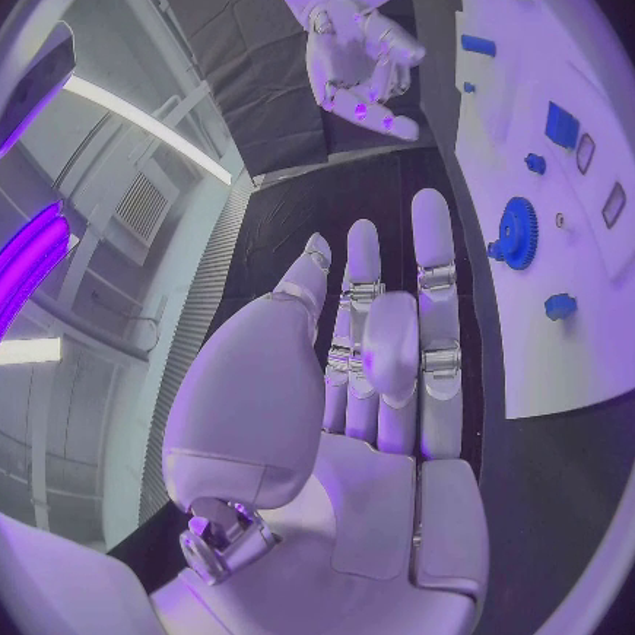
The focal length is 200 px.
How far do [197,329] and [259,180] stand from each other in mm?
1041

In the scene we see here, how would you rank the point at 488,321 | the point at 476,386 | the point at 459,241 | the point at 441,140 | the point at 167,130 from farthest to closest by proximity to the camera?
the point at 167,130 → the point at 459,241 → the point at 476,386 → the point at 441,140 → the point at 488,321

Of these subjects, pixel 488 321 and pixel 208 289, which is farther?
pixel 208 289

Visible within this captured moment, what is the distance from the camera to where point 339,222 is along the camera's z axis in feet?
3.124

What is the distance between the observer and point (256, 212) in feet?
4.084

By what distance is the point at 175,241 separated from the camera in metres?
1.754

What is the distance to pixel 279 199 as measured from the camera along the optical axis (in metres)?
1.202

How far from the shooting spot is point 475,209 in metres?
0.253

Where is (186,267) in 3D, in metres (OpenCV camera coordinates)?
(-1.161, -0.356, 1.496)

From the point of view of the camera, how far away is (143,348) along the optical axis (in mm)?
1378

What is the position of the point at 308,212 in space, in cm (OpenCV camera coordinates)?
(-4.8, -47.8, 105.9)

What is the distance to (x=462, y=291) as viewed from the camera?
635mm

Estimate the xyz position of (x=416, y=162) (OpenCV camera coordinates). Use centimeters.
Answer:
(57.4, -71.0, 92.5)

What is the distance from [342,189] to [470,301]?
0.808m

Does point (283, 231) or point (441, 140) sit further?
point (283, 231)

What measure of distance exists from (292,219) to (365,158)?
0.567 meters

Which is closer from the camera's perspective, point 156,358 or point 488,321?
point 488,321

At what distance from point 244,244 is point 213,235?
0.522 meters

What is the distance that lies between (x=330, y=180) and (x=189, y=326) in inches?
48.58

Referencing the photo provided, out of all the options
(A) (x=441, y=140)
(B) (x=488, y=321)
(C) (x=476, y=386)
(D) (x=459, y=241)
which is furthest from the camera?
(D) (x=459, y=241)

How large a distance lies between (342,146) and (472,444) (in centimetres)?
149.4

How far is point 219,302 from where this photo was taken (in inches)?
43.76

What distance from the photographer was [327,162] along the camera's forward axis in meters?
1.191
